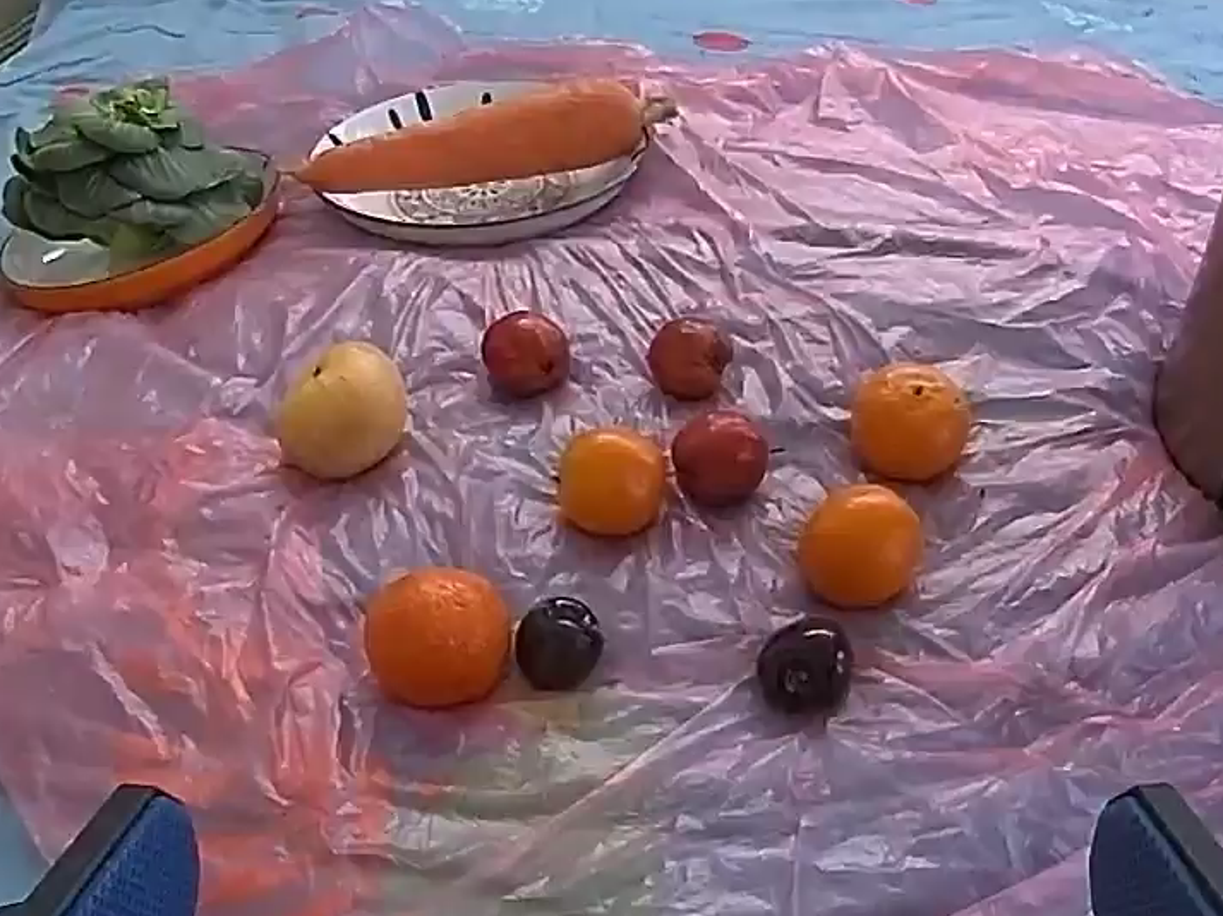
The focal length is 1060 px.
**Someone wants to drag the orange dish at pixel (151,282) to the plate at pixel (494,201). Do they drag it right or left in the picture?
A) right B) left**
A

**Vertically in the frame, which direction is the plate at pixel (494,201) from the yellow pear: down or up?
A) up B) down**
A

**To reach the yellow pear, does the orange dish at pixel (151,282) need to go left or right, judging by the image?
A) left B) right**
B

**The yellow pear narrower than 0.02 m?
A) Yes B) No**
B

